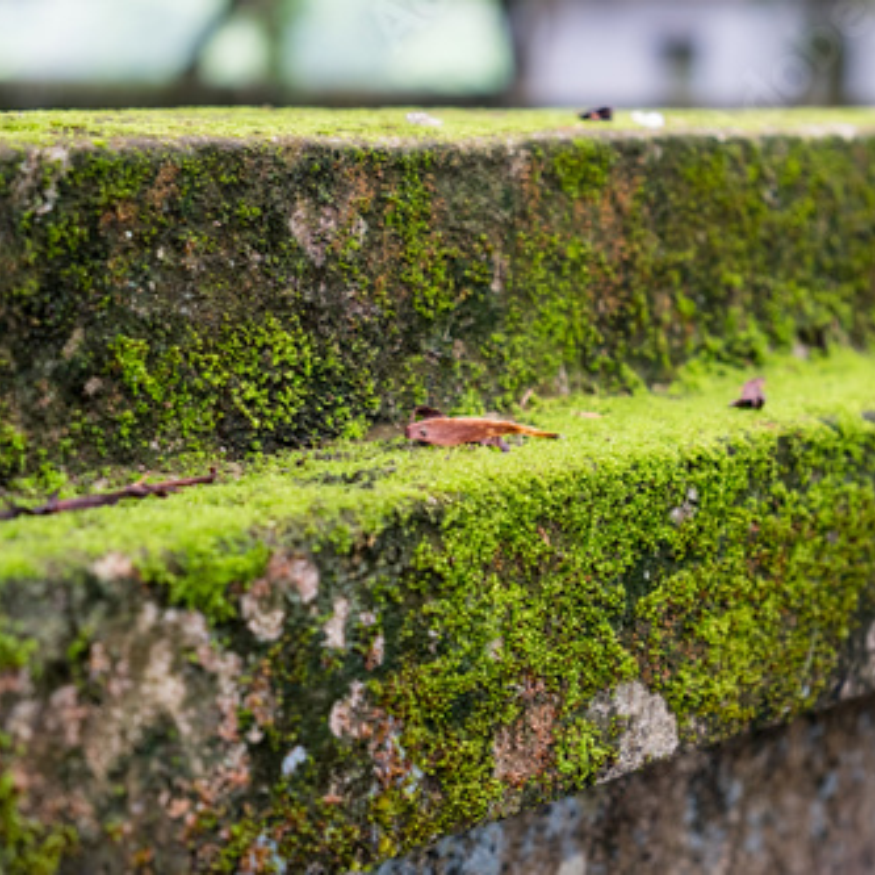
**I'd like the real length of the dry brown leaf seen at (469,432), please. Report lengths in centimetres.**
5.0

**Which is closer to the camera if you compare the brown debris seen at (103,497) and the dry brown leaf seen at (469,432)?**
brown debris

